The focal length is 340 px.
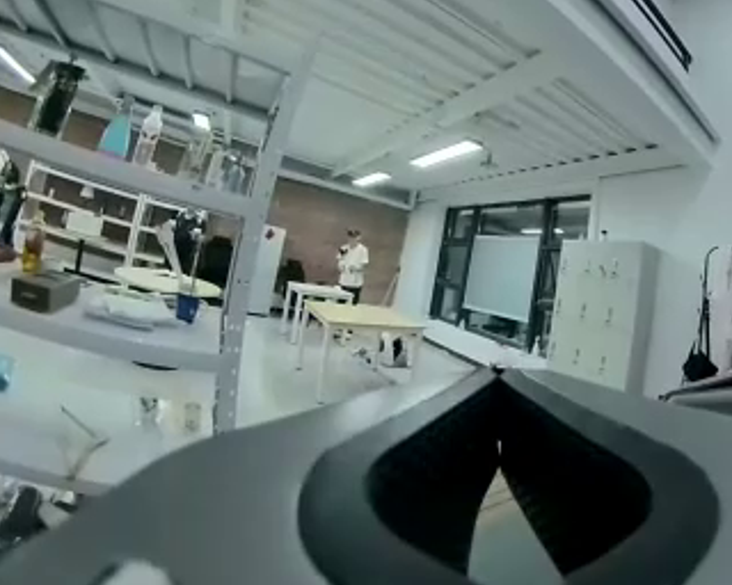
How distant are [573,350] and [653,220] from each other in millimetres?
1557

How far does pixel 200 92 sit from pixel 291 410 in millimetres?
2458

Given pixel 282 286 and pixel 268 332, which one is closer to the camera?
pixel 268 332

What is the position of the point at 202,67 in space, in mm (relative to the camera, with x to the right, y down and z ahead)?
(-631, -728, 1085)

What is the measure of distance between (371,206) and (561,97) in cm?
407.1

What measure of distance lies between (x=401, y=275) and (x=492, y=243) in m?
1.718

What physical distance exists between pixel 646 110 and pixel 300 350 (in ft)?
13.066

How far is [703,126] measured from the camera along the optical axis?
175.2cm

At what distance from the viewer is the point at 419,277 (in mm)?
5719

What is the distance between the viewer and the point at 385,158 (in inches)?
190.70

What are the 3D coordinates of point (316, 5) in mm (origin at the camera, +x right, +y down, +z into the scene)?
(-482, -1848, 1910)

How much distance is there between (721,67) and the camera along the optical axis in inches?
63.98

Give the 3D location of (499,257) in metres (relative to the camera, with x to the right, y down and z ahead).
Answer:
(1.967, -0.487, 4.922)

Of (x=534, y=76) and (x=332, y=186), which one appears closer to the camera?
(x=534, y=76)

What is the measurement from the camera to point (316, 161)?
5931 mm

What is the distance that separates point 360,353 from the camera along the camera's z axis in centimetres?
487.7

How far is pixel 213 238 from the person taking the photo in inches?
237.58

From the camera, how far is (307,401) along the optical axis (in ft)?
10.714

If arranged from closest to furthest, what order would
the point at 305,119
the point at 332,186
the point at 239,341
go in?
the point at 239,341, the point at 305,119, the point at 332,186

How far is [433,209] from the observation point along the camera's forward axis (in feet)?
18.211

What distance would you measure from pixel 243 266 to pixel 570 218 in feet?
13.449

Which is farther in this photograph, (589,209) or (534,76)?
(589,209)

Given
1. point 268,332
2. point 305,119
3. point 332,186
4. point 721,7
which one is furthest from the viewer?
point 332,186
